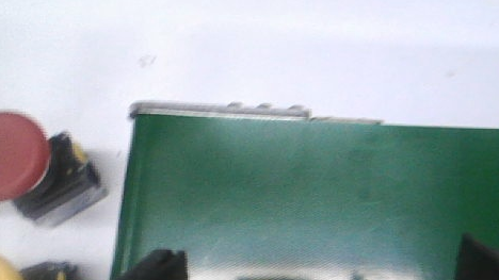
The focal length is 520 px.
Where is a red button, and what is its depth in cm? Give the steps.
Pixel: (14, 143)
Edges: (14, 113), (14, 197)
Size in pixels = 197 − 113 = 84 px
Physical size ≈ 3.6 cm
Distance = focal length × physical size / size in pixels = 520 × 3.6 / 84 = 22.3 cm
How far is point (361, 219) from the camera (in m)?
0.23
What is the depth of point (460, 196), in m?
0.23
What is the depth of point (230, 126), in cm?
23.2
